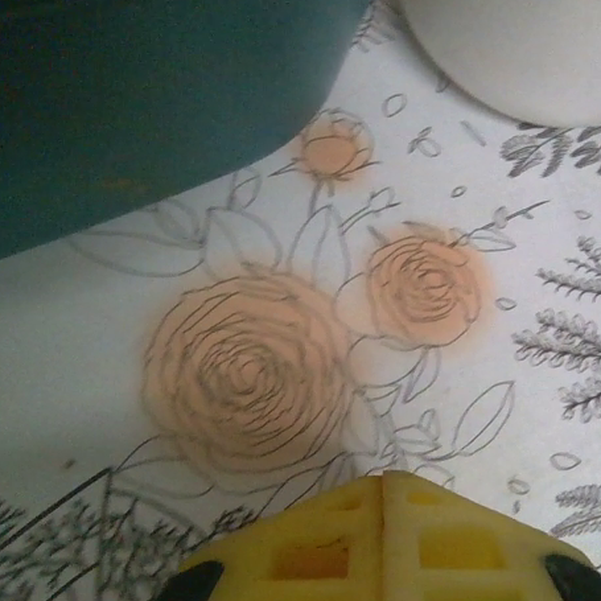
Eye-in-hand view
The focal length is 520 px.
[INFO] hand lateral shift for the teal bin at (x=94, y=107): left by 1.4 in
